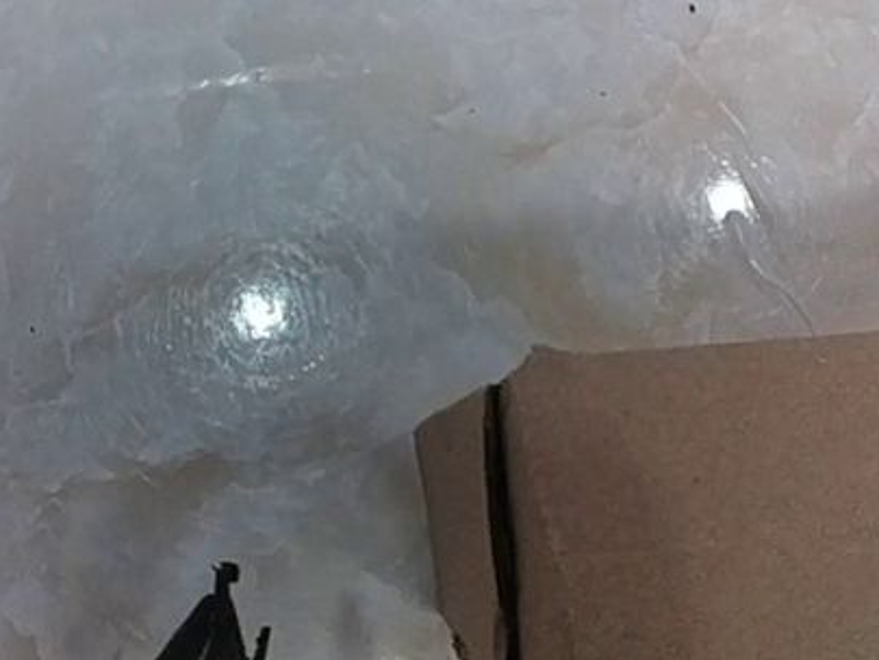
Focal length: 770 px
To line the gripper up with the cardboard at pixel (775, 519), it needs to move 4.7 cm right.
